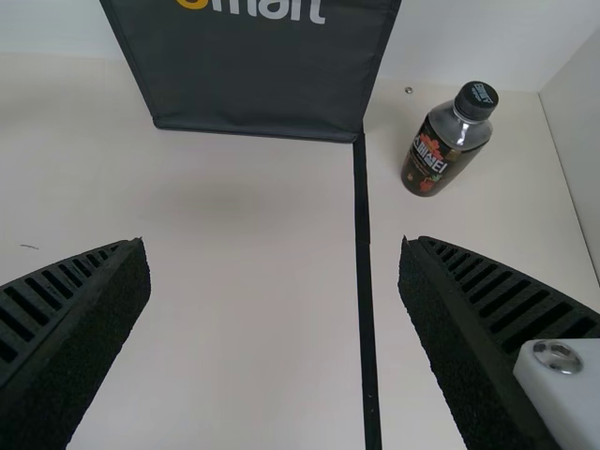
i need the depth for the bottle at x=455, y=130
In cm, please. 39.5 centimeters
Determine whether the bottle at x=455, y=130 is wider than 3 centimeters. Yes
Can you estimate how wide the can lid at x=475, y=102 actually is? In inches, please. 1.5 inches
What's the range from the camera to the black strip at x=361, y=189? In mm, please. 505 millimeters
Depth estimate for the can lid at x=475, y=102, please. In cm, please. 36.7 centimeters
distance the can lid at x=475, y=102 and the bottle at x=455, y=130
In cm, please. 3.6 centimeters
